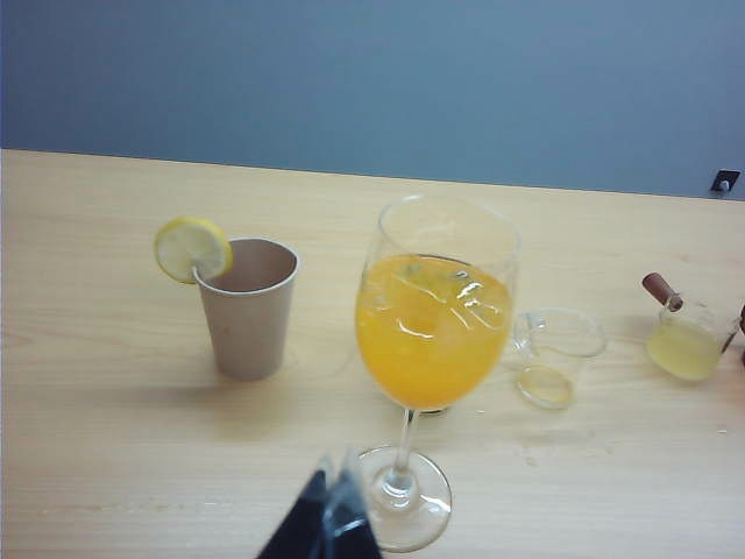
the lemon slice est. width (inches): 2
the lemon slice distance to camera (inches): 15
